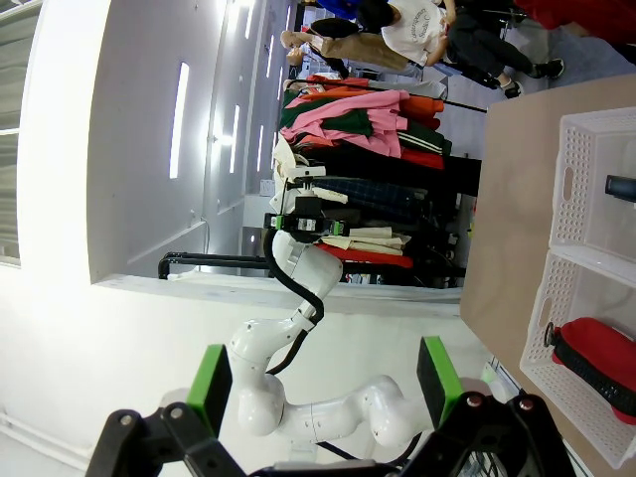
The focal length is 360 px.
point (481, 322) camera distance (m) = 0.83
estimated 3D distance, the clothes rack seen at (368, 110) to point (422, 17) (m) = 0.75
the clothes rack seen at (368, 110) range from camera (m) = 1.70
distant one of point (611, 129), point (422, 17) = point (422, 17)
measured distance point (611, 129) to point (524, 249) (m) = 0.33
point (275, 32) depth (m) = 4.95
